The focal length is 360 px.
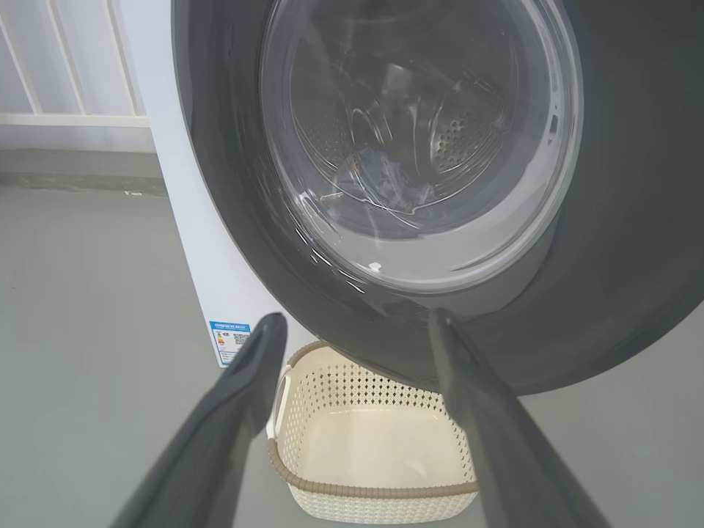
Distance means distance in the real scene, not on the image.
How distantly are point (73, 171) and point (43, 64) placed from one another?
0.327 meters

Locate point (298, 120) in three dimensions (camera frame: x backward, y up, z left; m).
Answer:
(-0.407, 0.164, 0.060)

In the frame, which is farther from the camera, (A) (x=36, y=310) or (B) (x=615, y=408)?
(A) (x=36, y=310)

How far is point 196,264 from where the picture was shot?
507mm

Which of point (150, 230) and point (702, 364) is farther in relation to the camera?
point (150, 230)

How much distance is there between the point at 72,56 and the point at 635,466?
163.8cm

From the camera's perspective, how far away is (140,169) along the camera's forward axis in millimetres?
1167

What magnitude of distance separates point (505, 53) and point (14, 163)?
1584 millimetres

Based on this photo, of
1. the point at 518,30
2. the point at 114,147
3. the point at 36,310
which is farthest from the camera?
the point at 114,147

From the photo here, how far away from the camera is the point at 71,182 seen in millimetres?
1155

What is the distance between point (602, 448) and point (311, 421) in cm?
44.9

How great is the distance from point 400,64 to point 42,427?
729 mm

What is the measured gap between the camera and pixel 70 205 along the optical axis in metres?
1.119

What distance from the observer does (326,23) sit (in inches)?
13.96

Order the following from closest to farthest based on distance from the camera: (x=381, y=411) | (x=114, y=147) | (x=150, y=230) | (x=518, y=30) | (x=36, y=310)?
(x=518, y=30), (x=381, y=411), (x=36, y=310), (x=150, y=230), (x=114, y=147)

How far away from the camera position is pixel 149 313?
0.770 m

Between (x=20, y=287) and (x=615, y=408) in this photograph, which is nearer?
(x=615, y=408)

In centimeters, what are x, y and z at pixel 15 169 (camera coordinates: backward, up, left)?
(-118.9, 31.7, 113.0)

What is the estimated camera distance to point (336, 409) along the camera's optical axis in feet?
1.894

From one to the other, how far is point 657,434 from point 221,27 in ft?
2.675

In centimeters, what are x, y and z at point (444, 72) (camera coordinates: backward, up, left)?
(-38.2, 21.0, -10.2)

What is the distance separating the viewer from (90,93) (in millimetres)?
1099

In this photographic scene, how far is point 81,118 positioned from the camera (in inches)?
45.02
